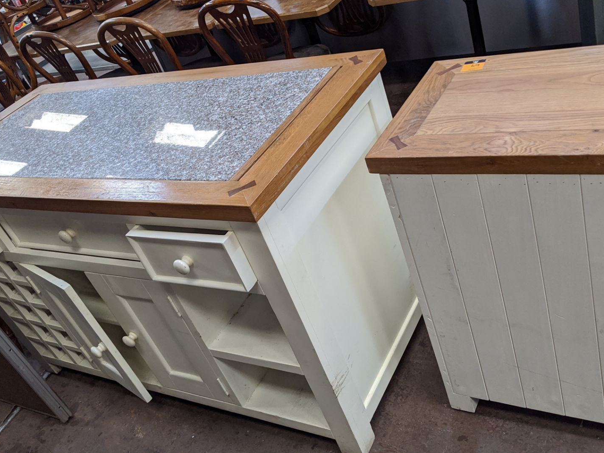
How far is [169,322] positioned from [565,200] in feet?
3.25

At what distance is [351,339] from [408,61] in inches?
106

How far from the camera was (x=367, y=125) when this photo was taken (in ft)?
4.73

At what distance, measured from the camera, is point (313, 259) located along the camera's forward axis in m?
1.29

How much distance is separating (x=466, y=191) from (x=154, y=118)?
34.7 inches

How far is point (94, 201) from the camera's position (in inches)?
49.8

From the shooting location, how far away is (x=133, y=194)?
1230 millimetres

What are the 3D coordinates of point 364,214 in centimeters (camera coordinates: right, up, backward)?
(16, 3, -152)

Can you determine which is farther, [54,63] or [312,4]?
[54,63]

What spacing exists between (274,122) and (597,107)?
25.3 inches

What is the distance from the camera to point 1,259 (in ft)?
5.81

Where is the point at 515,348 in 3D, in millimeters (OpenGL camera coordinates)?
(462, -265, -1269)

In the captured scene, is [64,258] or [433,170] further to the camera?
[64,258]

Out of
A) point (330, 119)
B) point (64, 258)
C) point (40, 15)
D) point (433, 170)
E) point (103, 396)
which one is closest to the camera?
point (433, 170)

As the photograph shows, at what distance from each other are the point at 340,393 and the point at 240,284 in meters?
0.39

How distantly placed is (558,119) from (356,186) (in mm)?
574

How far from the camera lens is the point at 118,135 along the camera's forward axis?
154 centimetres

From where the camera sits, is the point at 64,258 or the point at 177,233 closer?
the point at 177,233

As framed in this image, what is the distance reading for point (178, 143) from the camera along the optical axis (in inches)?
54.6

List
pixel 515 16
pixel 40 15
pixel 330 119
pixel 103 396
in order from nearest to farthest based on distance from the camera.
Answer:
1. pixel 330 119
2. pixel 103 396
3. pixel 515 16
4. pixel 40 15

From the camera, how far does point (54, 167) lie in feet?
4.93

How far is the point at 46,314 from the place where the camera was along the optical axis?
187 centimetres

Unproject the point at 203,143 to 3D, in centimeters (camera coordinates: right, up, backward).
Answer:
(-22, 19, -134)
